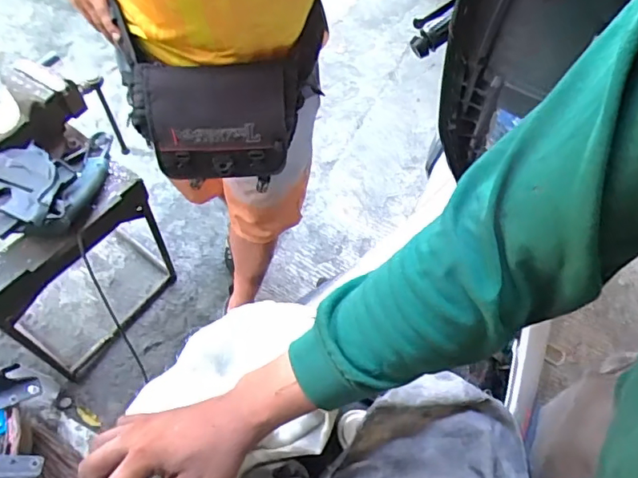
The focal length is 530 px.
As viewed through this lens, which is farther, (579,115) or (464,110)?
(464,110)

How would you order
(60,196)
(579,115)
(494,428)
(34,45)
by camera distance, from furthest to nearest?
1. (34,45)
2. (60,196)
3. (494,428)
4. (579,115)

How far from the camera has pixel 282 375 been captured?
430 mm

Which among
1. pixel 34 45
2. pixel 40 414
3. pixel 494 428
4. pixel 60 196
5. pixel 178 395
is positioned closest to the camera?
pixel 178 395

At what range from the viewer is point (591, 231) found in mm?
299

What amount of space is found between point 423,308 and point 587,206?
138 mm

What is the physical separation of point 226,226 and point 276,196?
520 millimetres

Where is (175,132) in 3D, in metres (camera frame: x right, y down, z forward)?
(-0.221, -0.164, 0.815)

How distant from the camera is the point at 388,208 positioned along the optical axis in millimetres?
1635

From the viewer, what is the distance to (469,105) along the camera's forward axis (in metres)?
0.64

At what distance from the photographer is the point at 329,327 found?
41.7 cm

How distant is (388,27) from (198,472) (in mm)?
1942

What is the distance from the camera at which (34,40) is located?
1943 mm

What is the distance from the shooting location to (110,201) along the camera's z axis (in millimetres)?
1085

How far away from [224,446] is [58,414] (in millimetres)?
1095

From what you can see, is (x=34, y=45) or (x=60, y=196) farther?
(x=34, y=45)

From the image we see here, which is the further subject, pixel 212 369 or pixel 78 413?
pixel 78 413

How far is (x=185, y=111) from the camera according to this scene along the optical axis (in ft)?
2.60

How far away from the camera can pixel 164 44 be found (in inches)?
31.43

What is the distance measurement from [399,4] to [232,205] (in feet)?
4.50

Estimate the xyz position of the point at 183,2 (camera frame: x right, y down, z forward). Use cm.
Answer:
(-17.9, -31.1, 69.7)

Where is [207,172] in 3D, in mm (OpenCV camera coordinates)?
(-187, -110, 882)

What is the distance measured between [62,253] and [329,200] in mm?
838
